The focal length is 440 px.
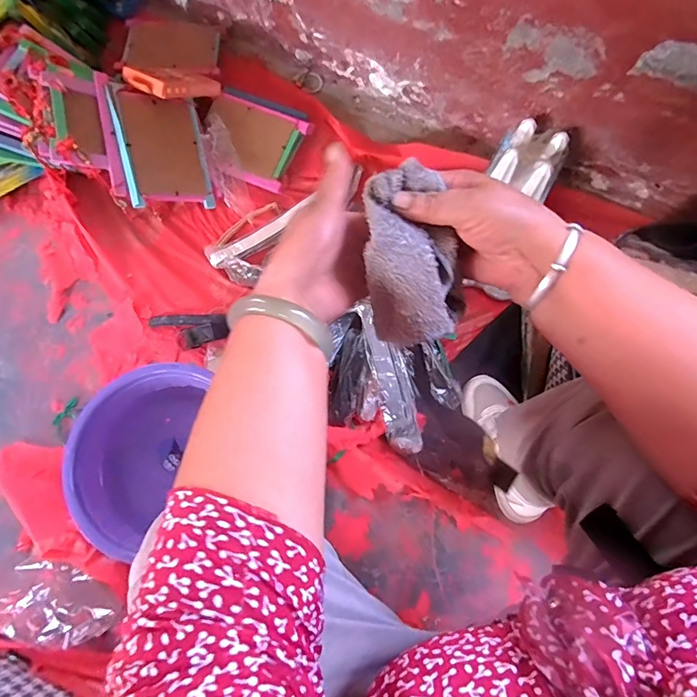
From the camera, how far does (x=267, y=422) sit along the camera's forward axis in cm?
26.4

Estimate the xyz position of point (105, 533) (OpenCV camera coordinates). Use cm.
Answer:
(-36.2, 27.6, 66.3)

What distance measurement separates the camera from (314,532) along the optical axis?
0.853 feet

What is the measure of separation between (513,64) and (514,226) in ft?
2.10

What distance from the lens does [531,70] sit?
752 millimetres

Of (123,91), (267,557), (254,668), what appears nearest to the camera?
(254,668)

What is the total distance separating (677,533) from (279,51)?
1121 mm

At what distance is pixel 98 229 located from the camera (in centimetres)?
89.5

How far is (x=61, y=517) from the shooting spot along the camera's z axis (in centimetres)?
72.5

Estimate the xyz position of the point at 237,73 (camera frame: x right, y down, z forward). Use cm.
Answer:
(-25.4, -63.4, 102.4)

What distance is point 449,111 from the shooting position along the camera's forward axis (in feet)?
3.00

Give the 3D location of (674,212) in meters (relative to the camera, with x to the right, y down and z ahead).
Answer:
(0.631, -0.264, 0.862)

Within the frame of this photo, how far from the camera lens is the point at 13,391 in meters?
0.82

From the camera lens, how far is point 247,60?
3.391ft

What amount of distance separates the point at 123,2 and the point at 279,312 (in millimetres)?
1198

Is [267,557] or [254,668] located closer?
[254,668]

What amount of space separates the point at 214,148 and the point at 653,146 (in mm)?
806

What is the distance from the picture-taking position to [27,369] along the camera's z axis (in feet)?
2.71

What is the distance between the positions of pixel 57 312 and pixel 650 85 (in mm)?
1079

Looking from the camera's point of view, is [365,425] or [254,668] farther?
[365,425]

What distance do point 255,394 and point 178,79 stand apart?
2.840 feet

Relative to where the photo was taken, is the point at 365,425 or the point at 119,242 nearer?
the point at 365,425

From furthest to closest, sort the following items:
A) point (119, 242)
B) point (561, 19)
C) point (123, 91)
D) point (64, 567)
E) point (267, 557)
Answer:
point (119, 242) > point (123, 91) > point (64, 567) > point (561, 19) > point (267, 557)
